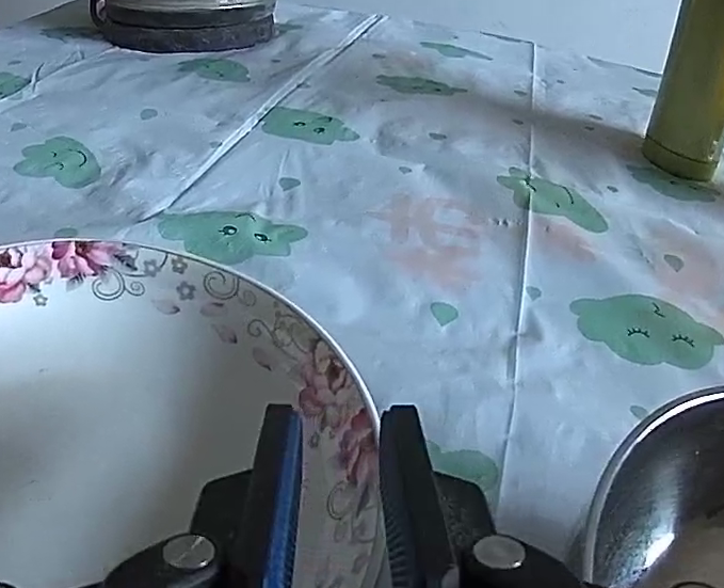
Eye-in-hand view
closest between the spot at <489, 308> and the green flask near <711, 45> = The spot at <489, 308>
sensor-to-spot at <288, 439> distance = 0.106 meters
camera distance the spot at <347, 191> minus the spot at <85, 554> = 0.177 meters
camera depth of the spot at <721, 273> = 0.309 meters
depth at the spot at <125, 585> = 0.068 meters
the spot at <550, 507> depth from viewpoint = 0.187 meters
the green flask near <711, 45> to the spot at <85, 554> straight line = 0.433 meters
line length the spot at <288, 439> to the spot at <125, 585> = 0.043 meters
